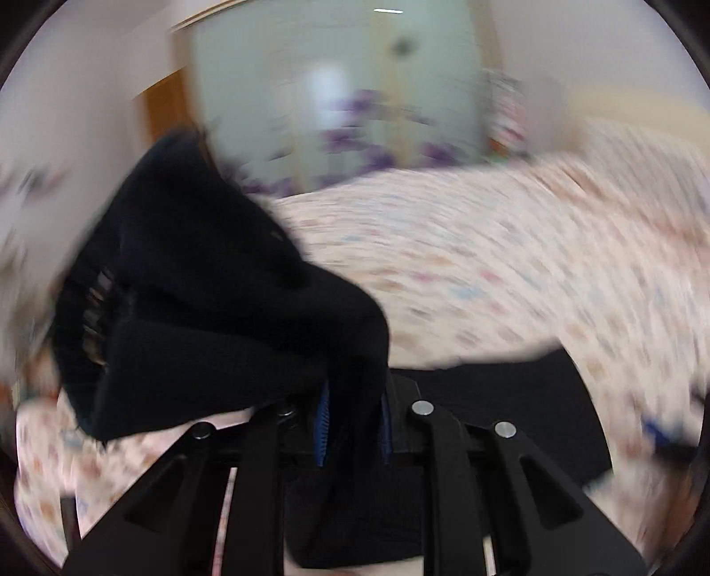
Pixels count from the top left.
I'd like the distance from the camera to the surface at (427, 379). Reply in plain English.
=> It's roughly 30.9 cm from the lens.
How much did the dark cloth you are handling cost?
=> I can't tell the cloth's price from this photo.
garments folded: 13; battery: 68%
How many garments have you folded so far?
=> 13 garments
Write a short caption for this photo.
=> Gripper lifting dark cloth in a bedroom
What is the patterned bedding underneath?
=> The black fabric
